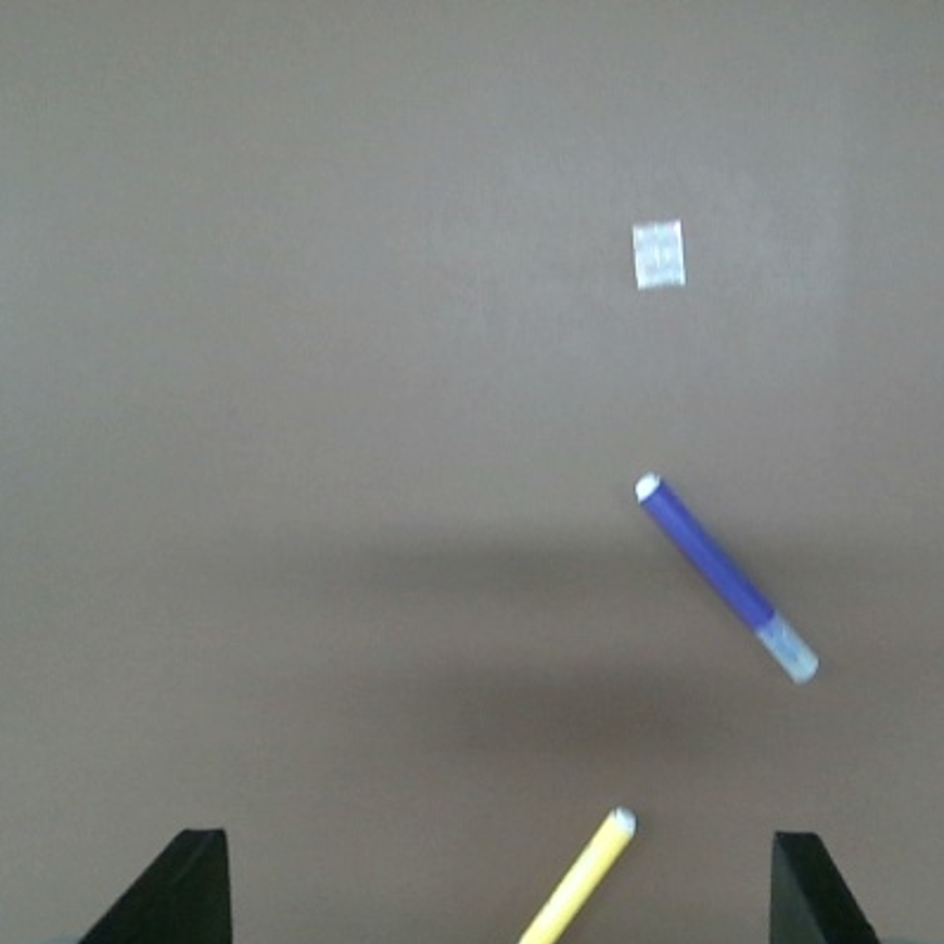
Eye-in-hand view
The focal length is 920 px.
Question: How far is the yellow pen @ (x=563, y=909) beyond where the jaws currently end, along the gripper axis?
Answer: 32 centimeters.

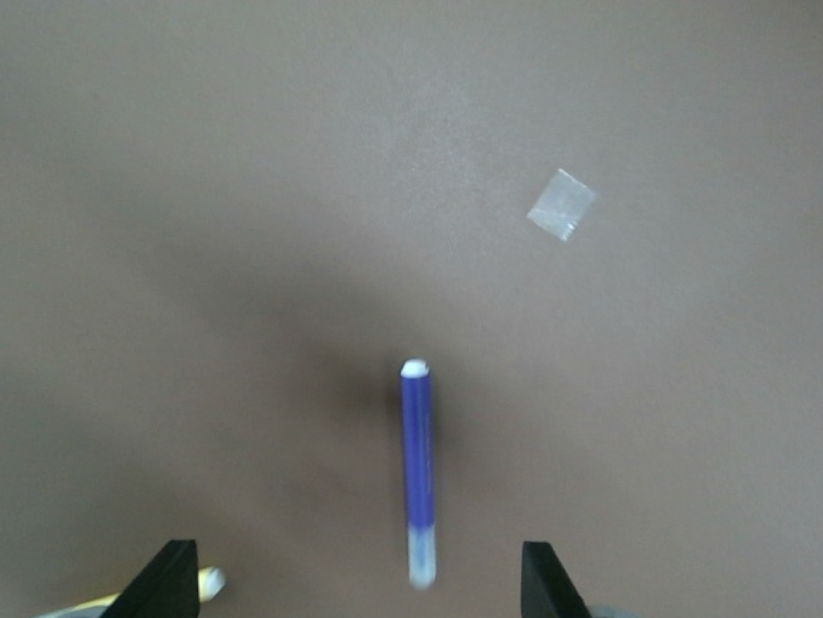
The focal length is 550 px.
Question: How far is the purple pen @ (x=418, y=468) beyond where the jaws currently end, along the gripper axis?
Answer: 15 centimeters.

